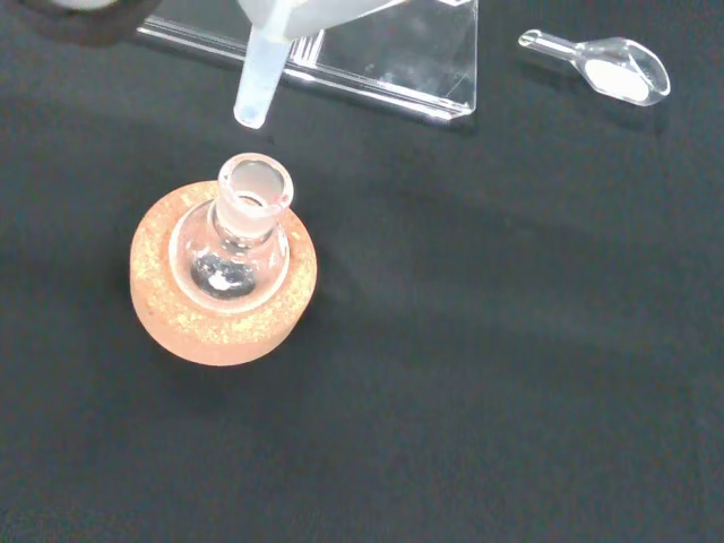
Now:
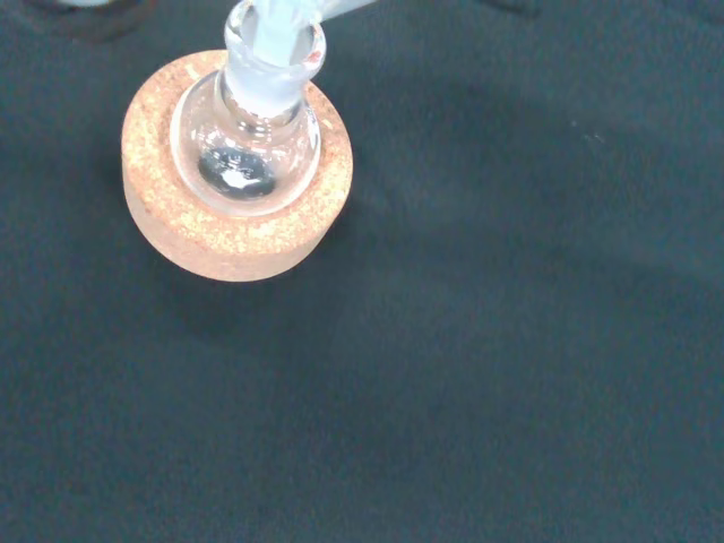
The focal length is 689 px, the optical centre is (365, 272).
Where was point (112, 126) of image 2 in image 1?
[121, 241]
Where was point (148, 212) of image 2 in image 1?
[151, 314]
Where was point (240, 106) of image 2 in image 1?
[226, 231]
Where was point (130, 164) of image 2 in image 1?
[137, 277]
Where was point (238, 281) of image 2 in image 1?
[224, 365]
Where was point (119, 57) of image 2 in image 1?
[127, 184]
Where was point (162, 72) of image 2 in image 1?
[162, 202]
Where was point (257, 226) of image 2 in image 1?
[238, 321]
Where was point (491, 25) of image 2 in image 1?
[435, 142]
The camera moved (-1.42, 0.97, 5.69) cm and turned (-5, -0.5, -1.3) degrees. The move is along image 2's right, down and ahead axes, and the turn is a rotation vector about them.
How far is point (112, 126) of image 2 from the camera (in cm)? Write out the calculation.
Match in image 1: (121, 241)
Lens distortion: small
Without the rotation = (121, 241) rotated by (5, 0.5, 1.3) degrees = (127, 175)
Parallax in y = 175 - 126 = 49 px
Pixels from centre = 175 - 272 = -97 px
Depth = (focal length × move down - pixels from centre × move ahead) / parallax = (689 × 0.97 - (-97) × 5.69) / 49 = (668.33 - (-551.93)) / 49 = 1220.26 / 49 = 24.9 cm
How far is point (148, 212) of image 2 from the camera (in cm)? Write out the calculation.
Match in image 1: (151, 314)
Lens distortion: small
Without the rotation = (151, 314) rotated by (5, 0.5, 1.3) degrees = (158, 249)
Parallax in y = 249 - 212 = 37 px
Pixels from centre = 249 - 272 = -23 px
Depth = (focal length × move down - pixels from centre × move ahead) / parallax = (689 × 0.97 - (-23) × 5.69) / 37 = (668.33 - (-130.87)) / 37 = 799.2 / 37 = 21.6 cm
